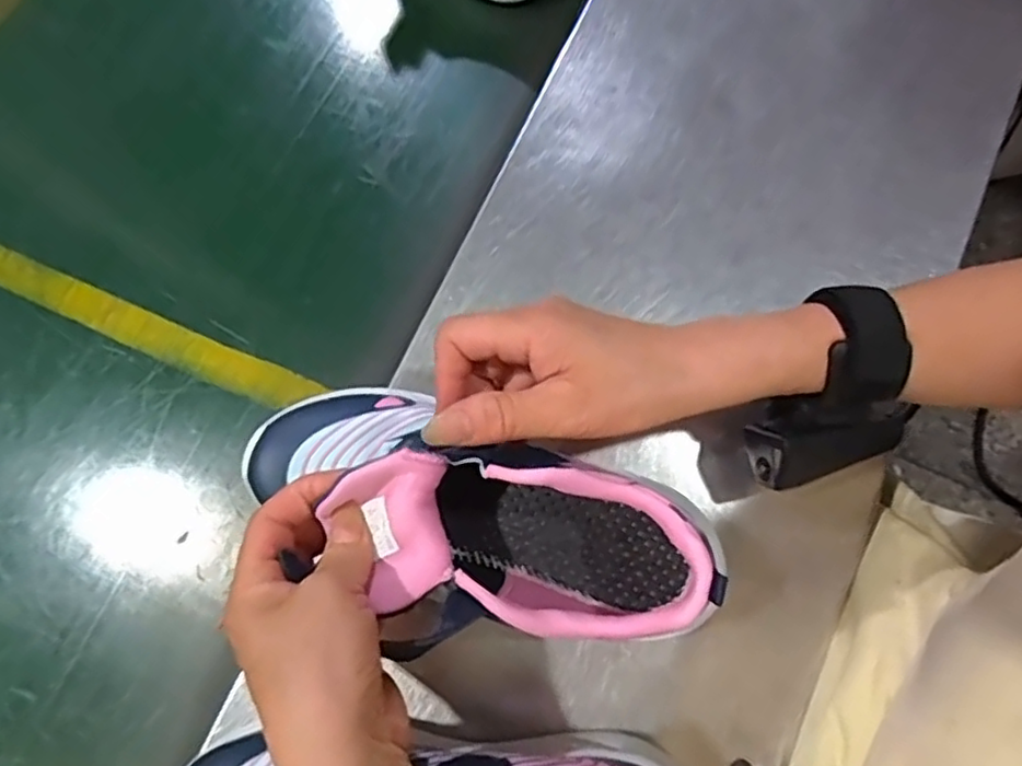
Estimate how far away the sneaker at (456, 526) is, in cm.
32.8
